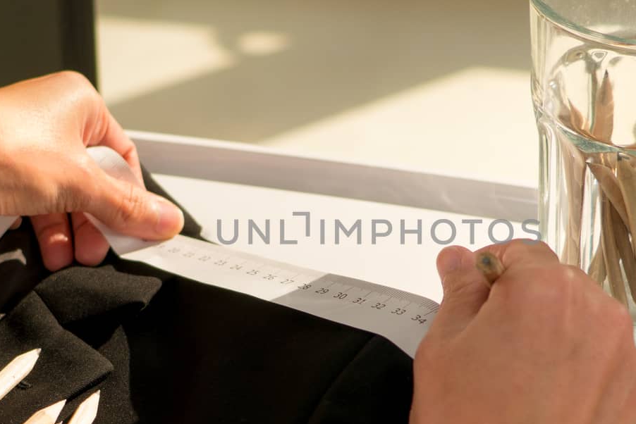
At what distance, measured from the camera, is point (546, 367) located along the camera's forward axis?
43cm

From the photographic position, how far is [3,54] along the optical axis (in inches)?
46.1

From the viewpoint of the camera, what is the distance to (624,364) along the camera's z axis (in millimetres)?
444

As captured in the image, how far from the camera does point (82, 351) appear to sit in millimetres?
531

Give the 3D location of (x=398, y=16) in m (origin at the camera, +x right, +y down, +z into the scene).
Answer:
(0.15, -0.37, 2.05)

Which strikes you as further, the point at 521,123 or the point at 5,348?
the point at 521,123

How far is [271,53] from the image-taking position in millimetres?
1975

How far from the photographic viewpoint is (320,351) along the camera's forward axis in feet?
1.69

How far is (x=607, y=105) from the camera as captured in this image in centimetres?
50

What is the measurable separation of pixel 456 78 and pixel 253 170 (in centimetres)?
118

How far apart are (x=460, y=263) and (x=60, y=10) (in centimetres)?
73

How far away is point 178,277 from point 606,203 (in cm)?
23

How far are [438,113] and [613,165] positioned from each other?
51.4 inches

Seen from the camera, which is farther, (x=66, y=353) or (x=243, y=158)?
(x=243, y=158)

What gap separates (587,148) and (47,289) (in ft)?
0.94

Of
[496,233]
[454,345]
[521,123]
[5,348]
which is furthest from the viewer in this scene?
[521,123]

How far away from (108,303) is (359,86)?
135 centimetres

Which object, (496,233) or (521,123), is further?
(521,123)

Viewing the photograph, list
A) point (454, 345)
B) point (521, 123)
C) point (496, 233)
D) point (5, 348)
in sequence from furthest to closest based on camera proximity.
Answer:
point (521, 123) > point (496, 233) > point (5, 348) > point (454, 345)

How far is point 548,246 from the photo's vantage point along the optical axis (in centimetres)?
54

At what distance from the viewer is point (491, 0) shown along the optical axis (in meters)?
2.10

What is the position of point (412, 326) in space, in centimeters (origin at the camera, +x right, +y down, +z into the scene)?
(5, 6, 53)

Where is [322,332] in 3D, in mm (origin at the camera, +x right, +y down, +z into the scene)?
(2, 59, 528)
